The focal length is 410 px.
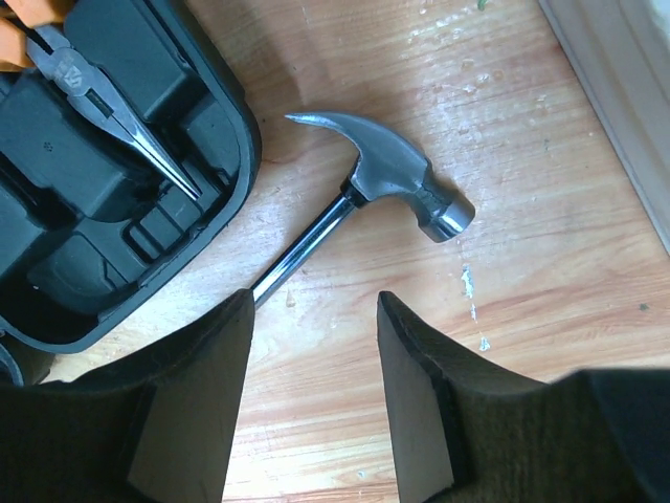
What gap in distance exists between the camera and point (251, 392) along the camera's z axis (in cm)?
21.0

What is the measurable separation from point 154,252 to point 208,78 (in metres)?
0.09

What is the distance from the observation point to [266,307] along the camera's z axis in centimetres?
19.0

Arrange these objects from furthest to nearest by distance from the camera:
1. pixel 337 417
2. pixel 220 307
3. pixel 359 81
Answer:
pixel 337 417
pixel 359 81
pixel 220 307

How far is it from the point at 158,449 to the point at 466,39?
15.0cm

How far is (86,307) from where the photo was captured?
18.8 cm

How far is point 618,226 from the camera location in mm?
157

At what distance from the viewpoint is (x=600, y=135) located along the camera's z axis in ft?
0.48

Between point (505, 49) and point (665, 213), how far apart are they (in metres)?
0.08

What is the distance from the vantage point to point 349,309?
185 millimetres

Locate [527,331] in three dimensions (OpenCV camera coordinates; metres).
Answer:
(0.086, 0.036, 0.178)

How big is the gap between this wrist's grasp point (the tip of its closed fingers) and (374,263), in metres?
0.04

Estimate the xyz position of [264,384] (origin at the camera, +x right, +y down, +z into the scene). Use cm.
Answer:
(-3.4, 6.9, 20.7)

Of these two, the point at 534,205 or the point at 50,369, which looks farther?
the point at 50,369

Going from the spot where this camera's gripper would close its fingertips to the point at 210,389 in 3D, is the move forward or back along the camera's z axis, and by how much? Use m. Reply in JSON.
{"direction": "back", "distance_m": 0.050}

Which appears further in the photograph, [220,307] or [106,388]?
[220,307]

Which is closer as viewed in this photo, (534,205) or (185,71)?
(185,71)

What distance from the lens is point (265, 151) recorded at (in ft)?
0.54

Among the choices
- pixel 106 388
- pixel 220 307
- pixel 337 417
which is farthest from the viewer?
pixel 337 417

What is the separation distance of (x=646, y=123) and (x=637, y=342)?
0.10 metres

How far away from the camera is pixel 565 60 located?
0.459 ft

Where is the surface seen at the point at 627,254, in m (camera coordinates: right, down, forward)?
(0.118, 0.002, 0.160)

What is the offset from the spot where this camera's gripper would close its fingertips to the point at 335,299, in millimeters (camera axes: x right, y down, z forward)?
(8, 3, 35)

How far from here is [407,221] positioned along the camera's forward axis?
167 millimetres

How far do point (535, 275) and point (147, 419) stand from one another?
155 mm

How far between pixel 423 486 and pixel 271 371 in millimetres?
132

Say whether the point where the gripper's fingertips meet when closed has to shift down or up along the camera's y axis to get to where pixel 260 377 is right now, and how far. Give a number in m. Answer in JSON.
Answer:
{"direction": "down", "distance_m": 0.046}
